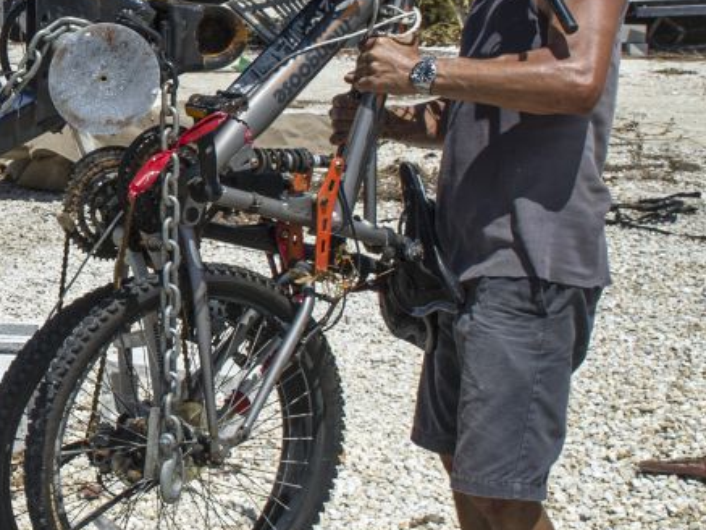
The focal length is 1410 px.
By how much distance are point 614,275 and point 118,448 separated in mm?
5055

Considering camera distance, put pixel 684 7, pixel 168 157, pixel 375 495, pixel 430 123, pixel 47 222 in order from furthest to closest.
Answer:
pixel 684 7 > pixel 47 222 > pixel 375 495 > pixel 430 123 > pixel 168 157

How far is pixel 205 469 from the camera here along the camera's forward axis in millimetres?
3373

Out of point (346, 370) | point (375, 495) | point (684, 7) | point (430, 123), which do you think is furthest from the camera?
point (684, 7)

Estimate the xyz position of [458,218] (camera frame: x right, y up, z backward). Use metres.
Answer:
(0.24, 0.11, -3.36)

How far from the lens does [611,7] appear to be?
10.2ft

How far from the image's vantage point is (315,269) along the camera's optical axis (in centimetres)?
340

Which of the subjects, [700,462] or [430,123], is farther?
[700,462]

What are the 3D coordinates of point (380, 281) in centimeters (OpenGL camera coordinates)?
(6, -4, -351)

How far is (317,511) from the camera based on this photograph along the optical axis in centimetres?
355

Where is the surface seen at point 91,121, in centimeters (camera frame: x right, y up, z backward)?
(-52, 29, -278)

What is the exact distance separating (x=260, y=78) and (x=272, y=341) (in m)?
0.63

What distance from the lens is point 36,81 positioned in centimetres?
284

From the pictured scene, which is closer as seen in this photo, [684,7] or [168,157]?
[168,157]

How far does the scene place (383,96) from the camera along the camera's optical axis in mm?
3398

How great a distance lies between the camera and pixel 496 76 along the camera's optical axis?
10.0 feet

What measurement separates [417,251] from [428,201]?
0.15 metres

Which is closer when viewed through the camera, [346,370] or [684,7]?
[346,370]

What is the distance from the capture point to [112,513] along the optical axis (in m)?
3.30

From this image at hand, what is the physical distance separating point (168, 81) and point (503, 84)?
71cm

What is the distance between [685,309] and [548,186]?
167 inches

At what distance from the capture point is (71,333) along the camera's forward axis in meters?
2.96

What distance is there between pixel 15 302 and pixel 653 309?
3.18 m
